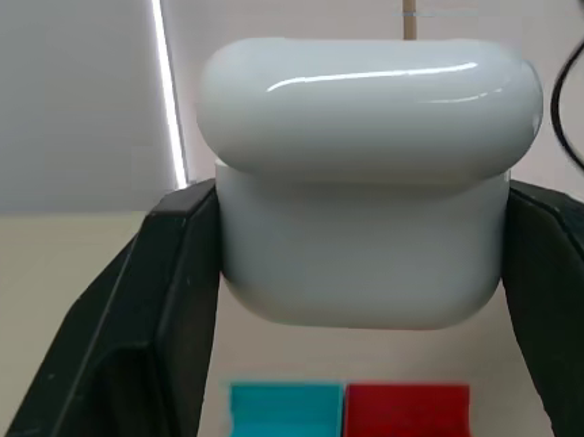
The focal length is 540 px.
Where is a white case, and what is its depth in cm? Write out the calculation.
Position in the image: (371, 183)
Endpoints: (217, 182), (508, 186)
Size in pixels = √((508 - 217)² + (186 - 182)²) = 291 px
Actual size ≈ 4.8 cm
Distance from the camera = focal length · actual size / size in pixels = 540 · 4.8 / 291 = 8.9 cm
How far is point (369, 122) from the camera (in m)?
0.073
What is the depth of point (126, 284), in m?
0.067
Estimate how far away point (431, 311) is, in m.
0.091
